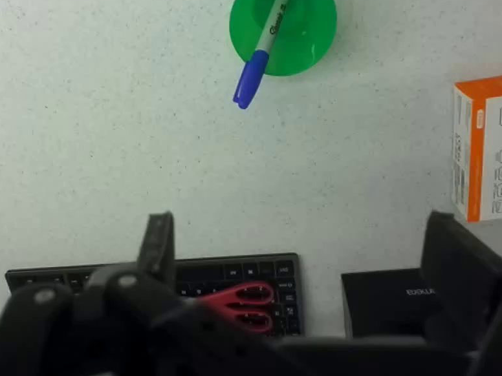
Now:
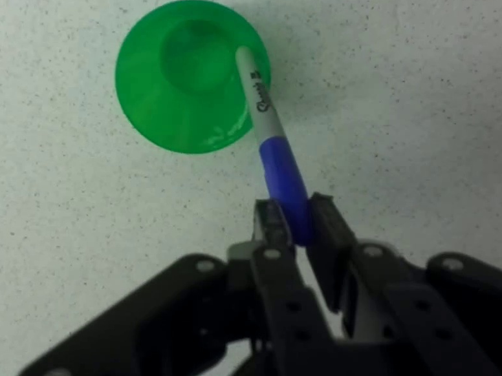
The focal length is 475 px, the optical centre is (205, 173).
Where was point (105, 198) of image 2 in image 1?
[118, 95]
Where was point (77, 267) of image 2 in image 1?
[87, 143]
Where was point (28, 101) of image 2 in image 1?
[75, 11]
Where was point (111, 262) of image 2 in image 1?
[113, 145]
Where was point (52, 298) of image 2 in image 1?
[65, 162]
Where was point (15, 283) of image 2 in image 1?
[41, 145]
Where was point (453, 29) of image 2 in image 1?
[392, 25]
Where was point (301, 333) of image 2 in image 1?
on the gripper
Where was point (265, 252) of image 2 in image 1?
on the gripper
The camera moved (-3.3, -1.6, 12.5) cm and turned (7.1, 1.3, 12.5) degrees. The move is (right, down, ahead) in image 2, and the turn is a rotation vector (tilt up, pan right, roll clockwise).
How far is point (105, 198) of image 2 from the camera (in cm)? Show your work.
In image 1: (118, 95)
Lens distortion: small
With the camera's turn undone = (118, 95) rotated by (-7.1, -1.3, -12.5) degrees = (99, 175)
Shift in y = 175 - 198 = -23 px
Pixels from centre = 175 - 173 = 2 px
Depth = (focal length * move down - pixels from centre * move ahead) / shift = (475 * (-1.6) - 2 * 12.5) / (-23) = (-760 - 25) / (-23) = -785 / (-23) = 34.1 cm
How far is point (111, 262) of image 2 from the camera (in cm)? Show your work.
In image 1: (113, 145)
Lens distortion: small
With the camera's turn undone = (113, 145) rotated by (-7.1, -1.3, -12.5) degrees = (104, 225)
Shift in y = 225 - 262 = -37 px
Pixels from centre = 225 - 173 = 52 px
Depth = (focal length * move down - pixels from centre * move ahead) / shift = (475 * (-1.6) - 52 * 12.5) / (-37) = (-760 - 650) / (-37) = -1410 / (-37) = 38.1 cm
